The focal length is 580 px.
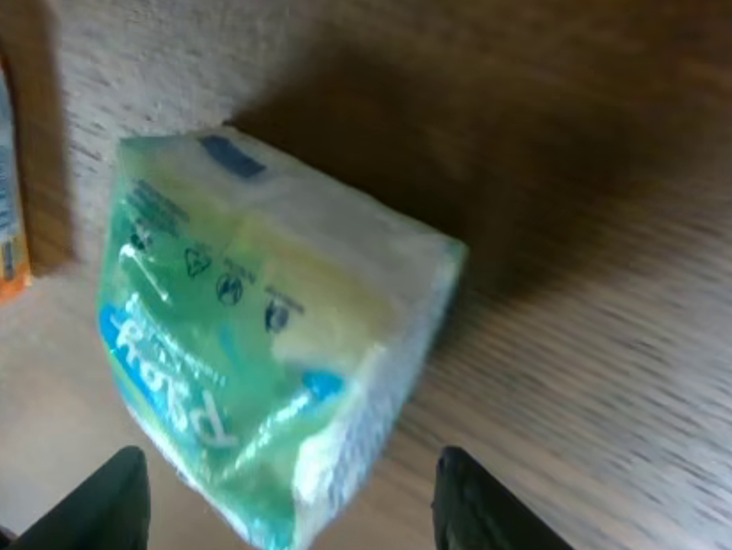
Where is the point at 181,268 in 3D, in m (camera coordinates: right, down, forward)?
(-0.027, -0.001, 0.082)

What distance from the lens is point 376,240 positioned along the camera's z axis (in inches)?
3.29

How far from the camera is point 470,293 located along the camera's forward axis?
0.100 meters

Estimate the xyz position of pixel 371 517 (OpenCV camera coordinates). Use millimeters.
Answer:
(1, 62, 150)

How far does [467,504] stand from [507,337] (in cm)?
3.3

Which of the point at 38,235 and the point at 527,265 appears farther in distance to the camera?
the point at 38,235

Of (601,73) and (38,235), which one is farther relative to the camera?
(38,235)

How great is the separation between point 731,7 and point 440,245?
0.137 ft

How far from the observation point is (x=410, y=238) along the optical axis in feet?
0.282

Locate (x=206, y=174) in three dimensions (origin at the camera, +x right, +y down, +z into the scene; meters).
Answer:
(-0.024, -0.015, 0.085)

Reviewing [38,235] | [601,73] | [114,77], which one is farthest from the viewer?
[38,235]

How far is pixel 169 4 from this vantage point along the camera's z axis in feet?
0.308

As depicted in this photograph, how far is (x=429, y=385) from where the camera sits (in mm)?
116

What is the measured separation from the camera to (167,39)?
98mm

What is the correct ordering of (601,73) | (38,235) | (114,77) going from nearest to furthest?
(601,73) → (114,77) → (38,235)

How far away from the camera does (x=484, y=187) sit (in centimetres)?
8.9

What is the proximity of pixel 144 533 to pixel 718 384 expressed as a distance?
0.090 metres

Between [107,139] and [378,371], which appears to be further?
[107,139]

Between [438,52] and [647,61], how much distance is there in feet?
0.082

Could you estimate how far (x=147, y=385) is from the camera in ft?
0.292

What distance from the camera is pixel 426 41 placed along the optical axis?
3.17 inches

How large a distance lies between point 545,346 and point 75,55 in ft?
0.343
